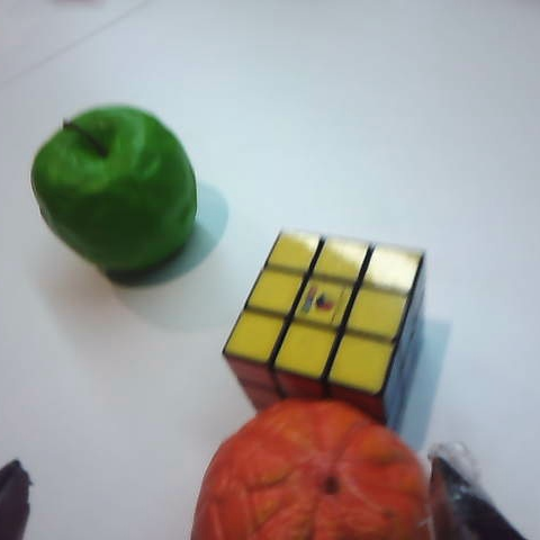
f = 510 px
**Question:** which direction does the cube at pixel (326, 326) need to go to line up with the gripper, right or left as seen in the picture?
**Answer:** Left.

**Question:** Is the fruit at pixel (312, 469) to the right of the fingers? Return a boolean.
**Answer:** True

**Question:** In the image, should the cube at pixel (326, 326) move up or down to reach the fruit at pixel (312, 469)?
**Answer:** Down.

